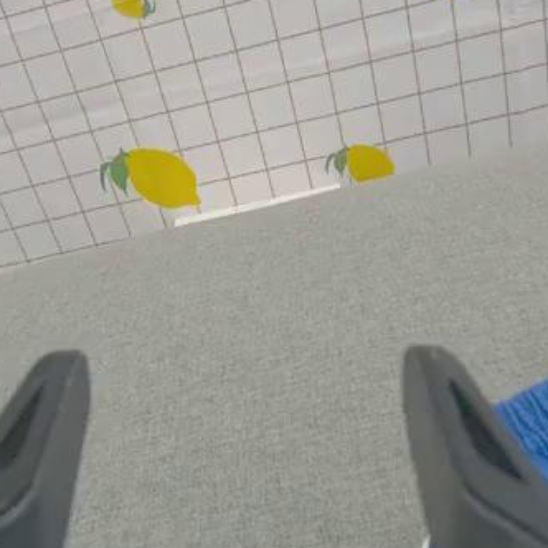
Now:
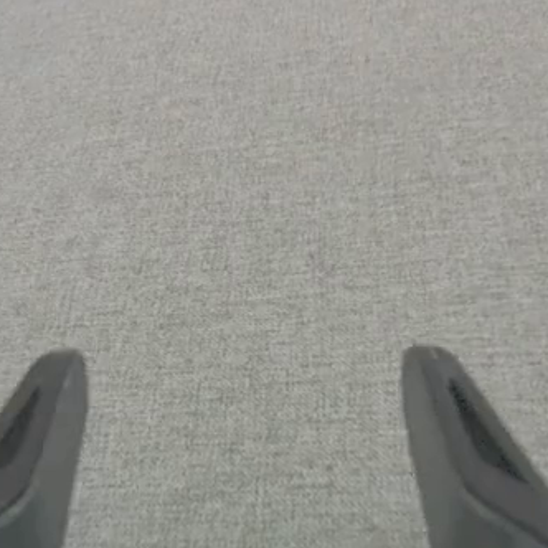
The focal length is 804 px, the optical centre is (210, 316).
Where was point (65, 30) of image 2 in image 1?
[96, 337]
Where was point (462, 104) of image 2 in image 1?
hidden
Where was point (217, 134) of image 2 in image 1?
[240, 427]
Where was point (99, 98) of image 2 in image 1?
[137, 400]
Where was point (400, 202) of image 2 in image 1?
[396, 477]
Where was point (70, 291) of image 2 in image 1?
out of view
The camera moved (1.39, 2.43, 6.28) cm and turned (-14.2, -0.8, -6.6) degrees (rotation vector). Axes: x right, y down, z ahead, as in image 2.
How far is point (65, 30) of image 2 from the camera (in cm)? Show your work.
In image 1: (96, 337)
Lens distortion: small
Without the rotation = (96, 337) rotated by (14.2, 0.8, 6.6) degrees = (115, 122)
Parallax in y = 122 - 30 = 92 px
Pixels from centre = 122 - 316 = -194 px
Depth = (focal length × move down - pixels from centre × move ahead) / parallax = (804 × 2.43 - (-194) × 6.28) / 92 = (1953.72 - (-1218.32)) / 92 = 3172.04 / 92 = 34.5 cm
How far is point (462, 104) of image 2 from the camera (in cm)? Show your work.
In image 1: hidden, so can't triangulate
Estimated depth ≈ 23.7 cm
